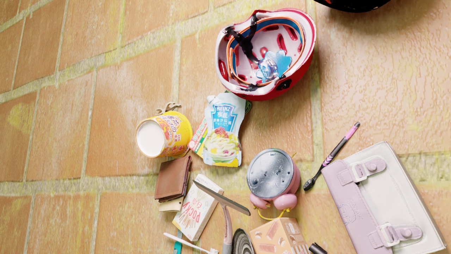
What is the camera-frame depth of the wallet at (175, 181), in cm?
89.9
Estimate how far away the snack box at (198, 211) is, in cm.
86.3
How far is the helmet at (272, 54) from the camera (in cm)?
77.2
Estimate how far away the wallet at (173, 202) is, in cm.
91.0
